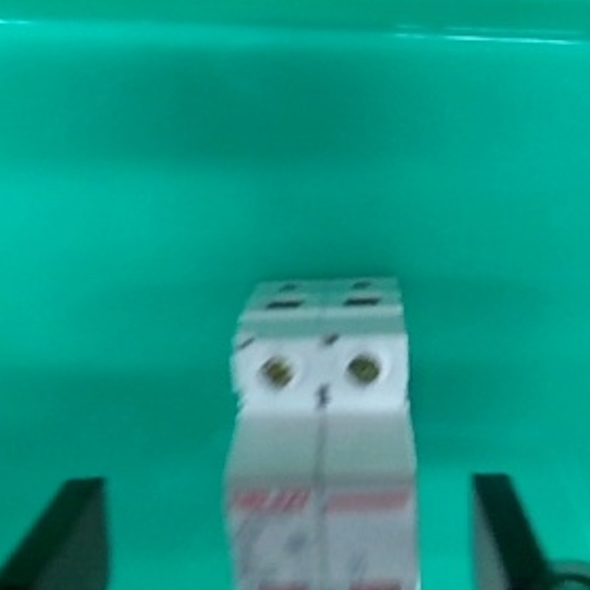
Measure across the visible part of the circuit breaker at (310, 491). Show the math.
Physical size ~ 3.4 cm
Endpoints: (227, 494), (413, 488)
Size in the image = sqrt((413 - 227)**2 + (494 - 488)**2) = 186 px
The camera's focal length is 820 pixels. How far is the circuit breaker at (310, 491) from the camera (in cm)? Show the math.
Distance = focal length * physical size / size in the image = 820 * 3.4 / 186 = 15.0 cm
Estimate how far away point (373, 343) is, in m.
0.166
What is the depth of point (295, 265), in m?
0.205
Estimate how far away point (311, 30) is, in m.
0.190
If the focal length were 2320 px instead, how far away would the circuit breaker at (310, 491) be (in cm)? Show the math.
Distance = focal length * physical size / size in the image = 2320 * 3.4 / 186 = 42.4 cm
